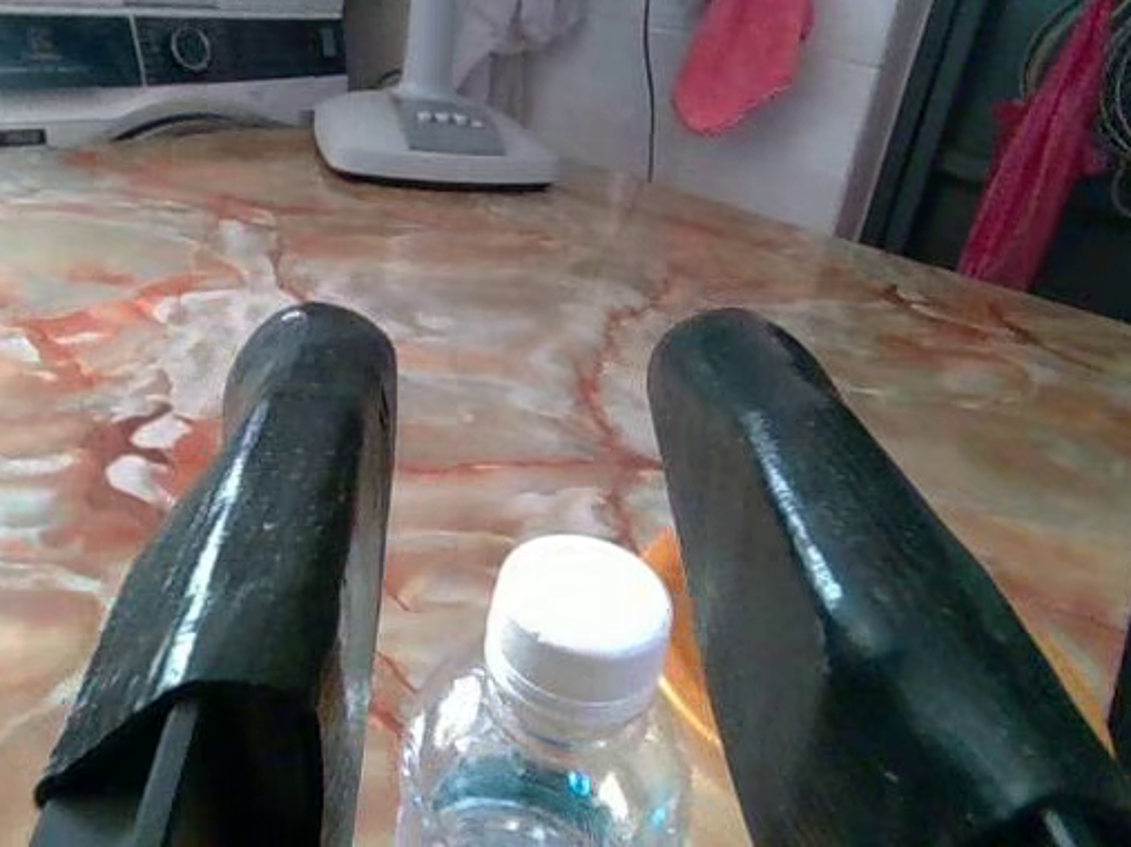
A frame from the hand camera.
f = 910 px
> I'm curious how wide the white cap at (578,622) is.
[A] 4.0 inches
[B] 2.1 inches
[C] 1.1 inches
C
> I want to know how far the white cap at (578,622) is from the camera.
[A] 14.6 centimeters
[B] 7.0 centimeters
A
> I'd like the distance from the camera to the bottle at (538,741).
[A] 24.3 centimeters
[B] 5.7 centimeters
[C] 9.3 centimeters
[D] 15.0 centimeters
D
